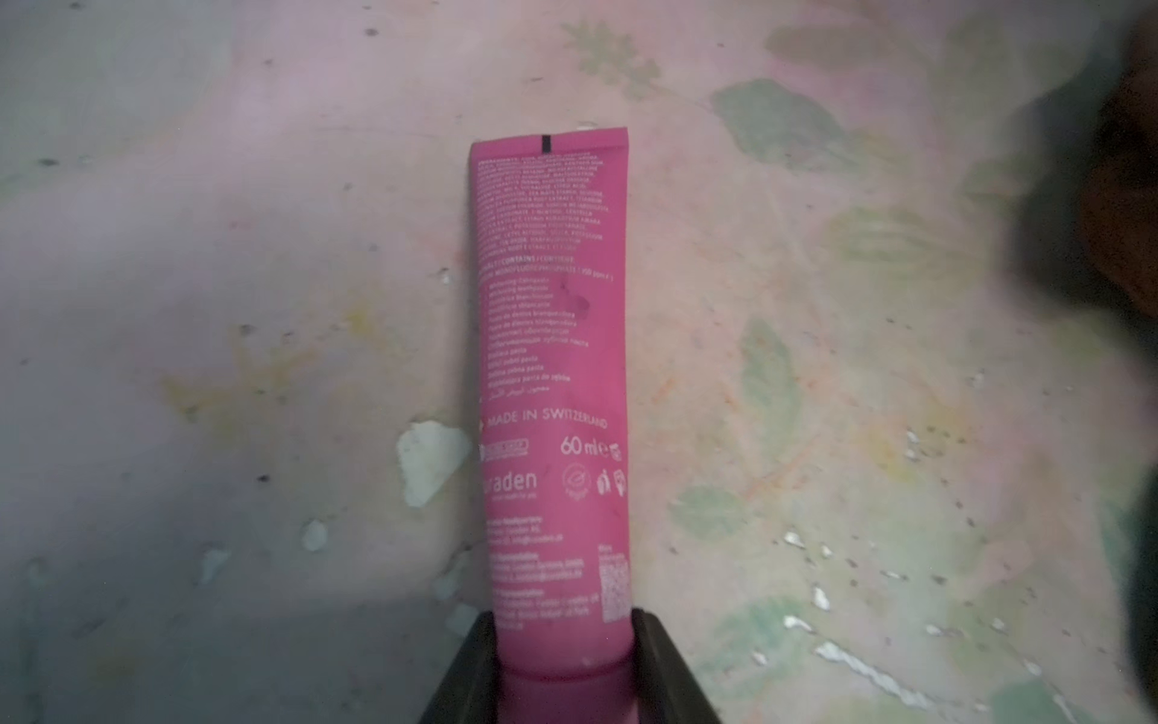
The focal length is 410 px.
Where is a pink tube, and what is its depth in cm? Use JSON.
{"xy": [549, 184], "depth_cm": 10.8}
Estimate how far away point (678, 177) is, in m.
0.125
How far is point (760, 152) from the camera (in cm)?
12.9
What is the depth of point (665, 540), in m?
0.104
